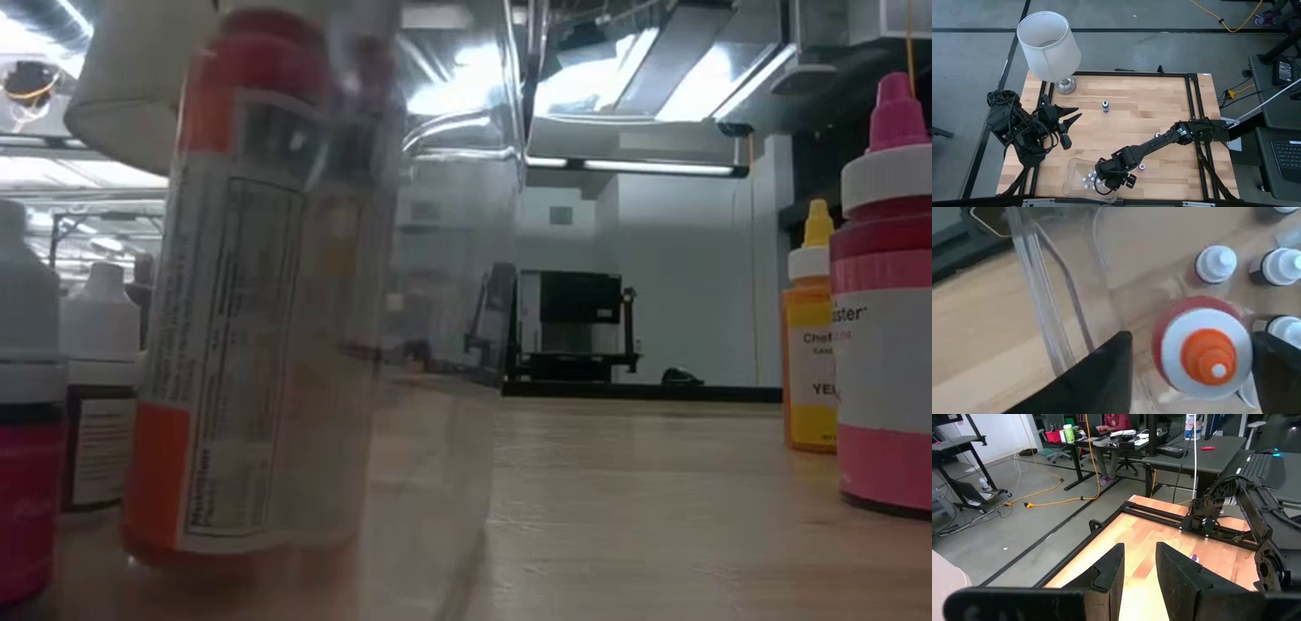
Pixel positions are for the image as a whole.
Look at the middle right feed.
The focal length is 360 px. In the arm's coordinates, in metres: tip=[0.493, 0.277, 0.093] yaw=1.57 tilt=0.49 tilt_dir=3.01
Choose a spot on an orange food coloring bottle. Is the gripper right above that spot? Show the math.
Orange food coloring bottle: pixel (1204, 354)
Spot straight below the gripper: (1185, 350)
Error right in the image ≈ 0.002 m
Error up in the image ≈ -0.001 m
Image right, in the arm's axes = (cos(yaw), sin(yaw)) = (cos(1.57), sin(1.57)) = (0.001, 1.000)
Image up, in the arm's axes = (-sin(yaw), cos(yaw)) = (-1.000, 0.001)
Move = error right · image right + error up · image up = 0.002 · (0.001, 1.000) + (-0.001) · (-1.000, 0.001) = (0.001, 0.002) m
Target = tip + move = (0.493, 0.277) + (0.001, 0.002) = (0.494, 0.279) m
Length of the move = √(0.001² + 0.002²) = 0.002 m
Lined up (within 0.02 m)? 0.002 < 0.02, so yes
